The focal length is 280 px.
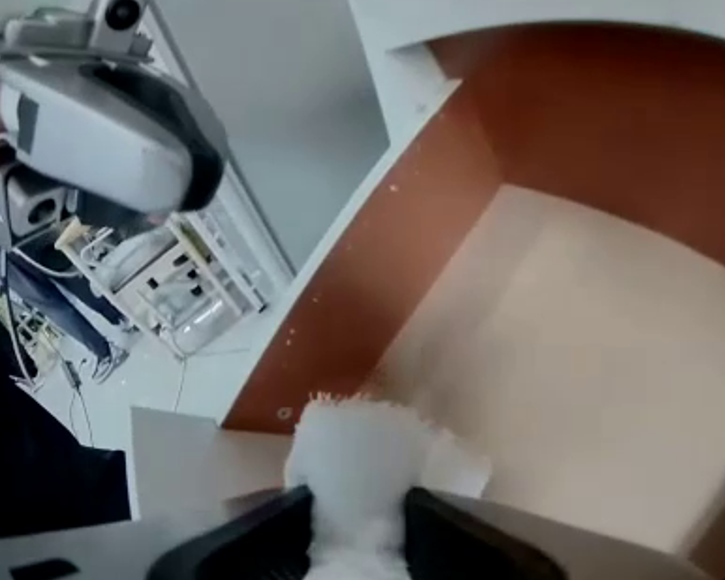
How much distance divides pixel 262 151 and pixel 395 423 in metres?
0.555

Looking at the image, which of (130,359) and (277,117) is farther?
(130,359)

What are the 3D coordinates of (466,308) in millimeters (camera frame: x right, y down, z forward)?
(73, 12, 193)

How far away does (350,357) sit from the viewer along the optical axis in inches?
7.97

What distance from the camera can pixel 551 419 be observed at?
131 mm

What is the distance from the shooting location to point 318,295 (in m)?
0.169

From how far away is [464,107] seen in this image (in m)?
0.167

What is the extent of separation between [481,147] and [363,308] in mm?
142

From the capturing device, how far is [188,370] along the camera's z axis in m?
1.319

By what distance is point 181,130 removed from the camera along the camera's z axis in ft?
0.245

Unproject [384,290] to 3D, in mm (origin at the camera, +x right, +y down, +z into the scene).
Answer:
(15, 0, 194)

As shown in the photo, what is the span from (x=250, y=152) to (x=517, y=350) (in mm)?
545

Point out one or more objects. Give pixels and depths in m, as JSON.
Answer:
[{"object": "drawer", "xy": [607, 357], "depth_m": 0.126}]

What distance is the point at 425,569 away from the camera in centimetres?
6.4

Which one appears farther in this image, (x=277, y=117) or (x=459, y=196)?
(x=277, y=117)

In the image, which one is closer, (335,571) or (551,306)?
(335,571)

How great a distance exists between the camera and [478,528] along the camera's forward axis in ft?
0.174

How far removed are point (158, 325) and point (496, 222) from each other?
1795 mm
